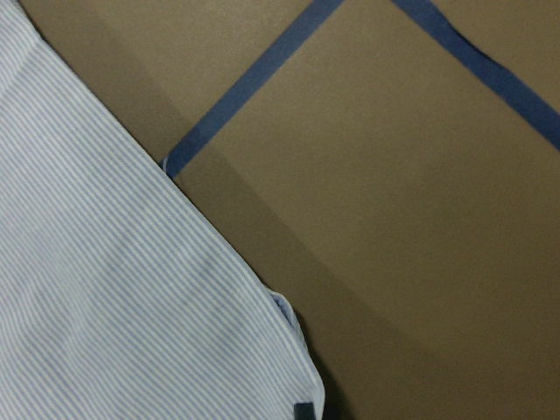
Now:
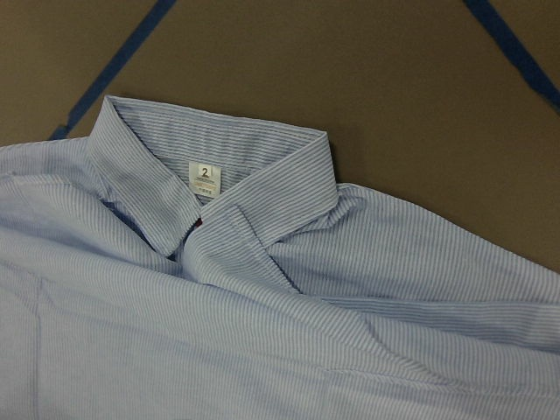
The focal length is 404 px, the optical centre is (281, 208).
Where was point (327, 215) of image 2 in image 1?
out of view
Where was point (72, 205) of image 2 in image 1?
out of view
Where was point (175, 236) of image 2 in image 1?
out of view
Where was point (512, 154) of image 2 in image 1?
out of view
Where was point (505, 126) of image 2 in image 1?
out of view
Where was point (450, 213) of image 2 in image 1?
out of view
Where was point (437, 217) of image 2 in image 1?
out of view
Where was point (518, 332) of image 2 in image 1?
out of view
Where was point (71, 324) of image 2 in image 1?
out of view
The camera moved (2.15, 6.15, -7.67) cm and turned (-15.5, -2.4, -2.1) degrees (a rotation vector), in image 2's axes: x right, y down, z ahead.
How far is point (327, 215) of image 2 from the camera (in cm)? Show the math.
Match in image 1: out of view, so can't triangulate
Estimated depth ≈ 26.8 cm
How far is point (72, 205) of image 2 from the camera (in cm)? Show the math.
Match in image 1: out of view, so can't triangulate
Estimated depth ≈ 30.8 cm
